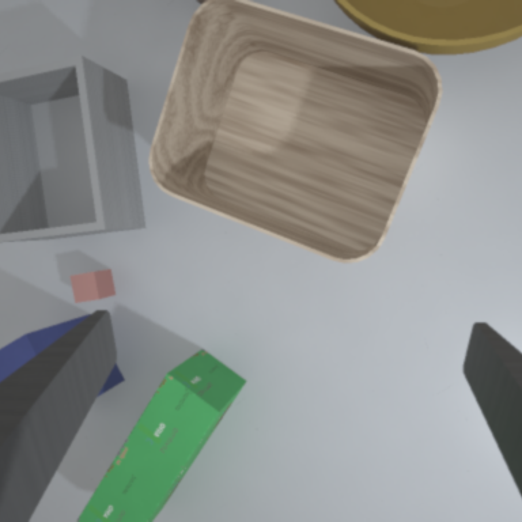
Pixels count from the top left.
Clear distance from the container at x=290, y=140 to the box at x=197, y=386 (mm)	120
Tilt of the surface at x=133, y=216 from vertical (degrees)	0
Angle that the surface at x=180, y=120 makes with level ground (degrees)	90
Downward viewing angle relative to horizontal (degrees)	73
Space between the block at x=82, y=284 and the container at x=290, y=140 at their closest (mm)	112
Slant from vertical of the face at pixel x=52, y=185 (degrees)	90
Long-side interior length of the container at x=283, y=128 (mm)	150
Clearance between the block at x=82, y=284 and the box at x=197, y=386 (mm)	91
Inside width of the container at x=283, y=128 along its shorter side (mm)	118
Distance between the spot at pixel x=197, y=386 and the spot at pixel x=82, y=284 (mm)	136
